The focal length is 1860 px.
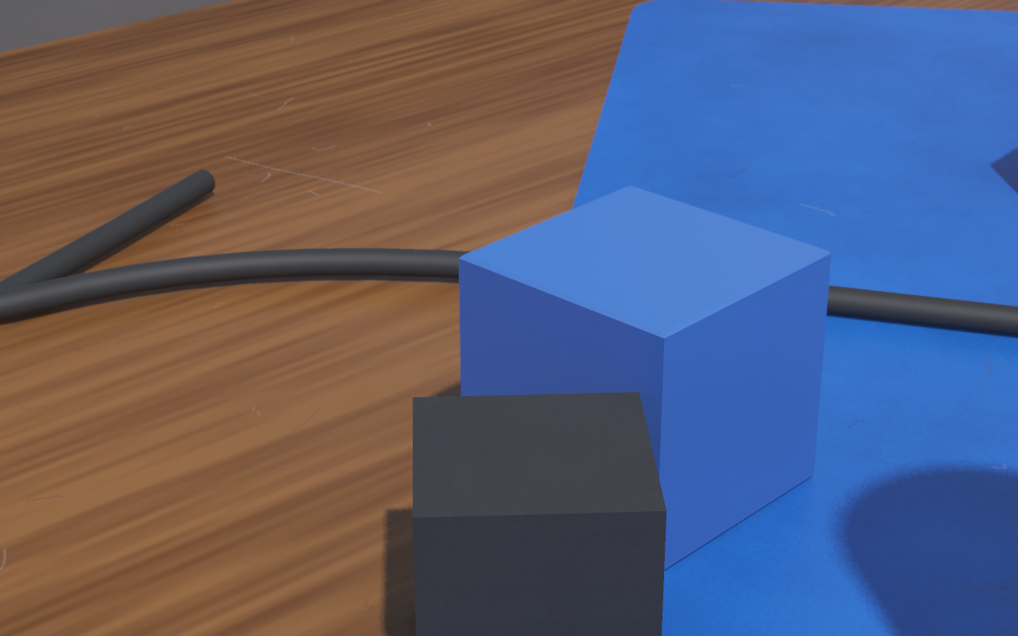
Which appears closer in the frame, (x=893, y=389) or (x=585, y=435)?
(x=585, y=435)

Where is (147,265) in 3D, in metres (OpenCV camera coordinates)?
(-0.085, -0.012, 0.439)

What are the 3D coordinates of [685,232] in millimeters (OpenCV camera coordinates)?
(33, -16, 349)

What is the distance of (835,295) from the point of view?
16.74 inches

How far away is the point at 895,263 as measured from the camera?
0.46 m

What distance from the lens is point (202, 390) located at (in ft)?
1.31

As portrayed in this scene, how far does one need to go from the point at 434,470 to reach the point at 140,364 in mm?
139

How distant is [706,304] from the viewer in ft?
1.05

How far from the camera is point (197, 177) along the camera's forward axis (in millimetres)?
491

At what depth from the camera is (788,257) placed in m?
0.34

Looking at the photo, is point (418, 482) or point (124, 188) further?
point (124, 188)

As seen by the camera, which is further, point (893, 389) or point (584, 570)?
point (893, 389)

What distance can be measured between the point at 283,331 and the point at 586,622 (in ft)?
0.52

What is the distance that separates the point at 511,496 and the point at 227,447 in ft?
0.36

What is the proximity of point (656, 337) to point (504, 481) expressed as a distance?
41 millimetres

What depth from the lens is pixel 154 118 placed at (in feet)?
1.82

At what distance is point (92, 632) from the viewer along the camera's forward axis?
31.9 centimetres

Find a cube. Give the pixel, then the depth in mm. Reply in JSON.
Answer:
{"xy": [536, 517], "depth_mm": 279}
